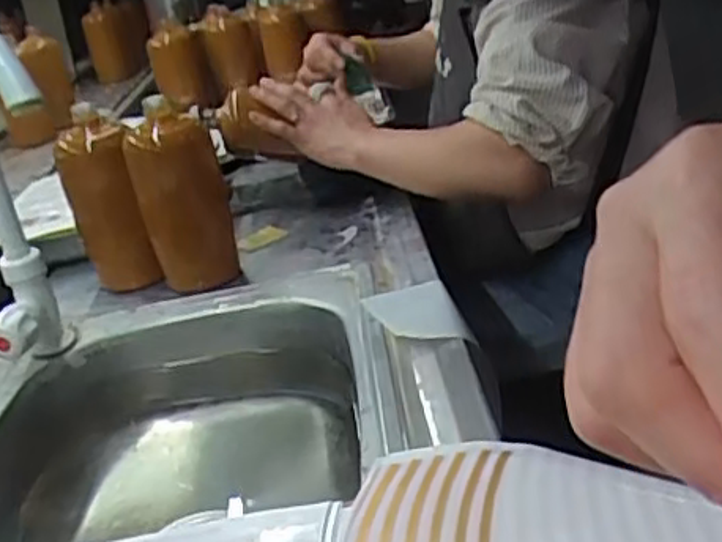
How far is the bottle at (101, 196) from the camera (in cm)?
85.7
